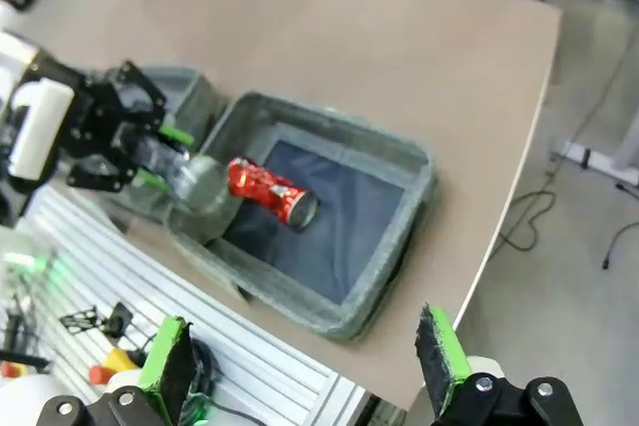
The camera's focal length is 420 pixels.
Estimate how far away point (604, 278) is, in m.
1.097
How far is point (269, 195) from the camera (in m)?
0.511
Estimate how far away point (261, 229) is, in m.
0.557
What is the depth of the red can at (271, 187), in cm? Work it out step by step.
Real size ≈ 4.3 cm
Endpoints: (262, 206), (278, 175)
Size in the image = √((278 - 262)² + (206 - 175)²) = 35 px
Depth = focal length × real size / size in the image = 420 × 4.3 / 35 = 51.6 cm
